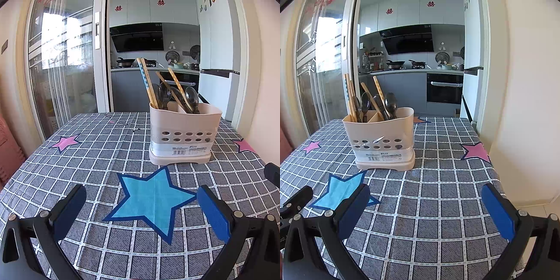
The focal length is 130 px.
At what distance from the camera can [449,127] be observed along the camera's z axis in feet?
1.701

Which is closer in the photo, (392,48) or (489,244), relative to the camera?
(489,244)

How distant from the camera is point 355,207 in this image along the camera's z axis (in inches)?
2.96

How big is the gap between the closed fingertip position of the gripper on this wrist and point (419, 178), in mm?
164

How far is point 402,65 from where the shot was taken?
2035mm

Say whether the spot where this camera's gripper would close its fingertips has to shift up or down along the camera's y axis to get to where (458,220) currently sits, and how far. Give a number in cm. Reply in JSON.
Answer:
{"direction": "down", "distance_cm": 9.5}

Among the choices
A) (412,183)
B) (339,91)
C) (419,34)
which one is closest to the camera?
(412,183)

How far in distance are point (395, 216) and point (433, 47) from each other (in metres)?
2.470

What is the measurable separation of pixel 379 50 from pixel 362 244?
285.2 centimetres

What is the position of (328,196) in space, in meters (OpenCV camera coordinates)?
(-0.207, 0.123, 0.225)

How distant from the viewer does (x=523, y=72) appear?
323 mm

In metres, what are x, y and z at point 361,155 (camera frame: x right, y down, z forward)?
(-0.138, 0.034, 0.291)

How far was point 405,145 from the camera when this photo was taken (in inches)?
10.98

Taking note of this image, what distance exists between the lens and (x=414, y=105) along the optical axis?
2.057 m

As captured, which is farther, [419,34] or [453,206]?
[419,34]

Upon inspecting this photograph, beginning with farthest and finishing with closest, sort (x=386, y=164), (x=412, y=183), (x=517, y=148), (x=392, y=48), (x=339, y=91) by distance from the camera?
1. (x=392, y=48)
2. (x=339, y=91)
3. (x=517, y=148)
4. (x=386, y=164)
5. (x=412, y=183)

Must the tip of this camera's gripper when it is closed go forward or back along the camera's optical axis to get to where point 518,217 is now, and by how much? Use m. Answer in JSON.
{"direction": "back", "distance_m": 0.074}

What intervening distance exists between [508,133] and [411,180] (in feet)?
1.402

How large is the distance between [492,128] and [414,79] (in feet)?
5.456

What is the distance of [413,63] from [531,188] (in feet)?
7.235

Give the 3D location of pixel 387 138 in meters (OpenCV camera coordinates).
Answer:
(-0.067, -0.003, 0.265)

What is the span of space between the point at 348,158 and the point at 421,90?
1772mm

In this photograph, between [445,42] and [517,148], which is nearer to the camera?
[517,148]

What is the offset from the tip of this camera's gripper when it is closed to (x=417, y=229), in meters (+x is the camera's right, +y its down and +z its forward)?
(-0.011, 0.101, 0.053)

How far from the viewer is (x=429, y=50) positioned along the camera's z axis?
6.419ft

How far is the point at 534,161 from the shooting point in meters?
0.460

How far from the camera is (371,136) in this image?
261 millimetres
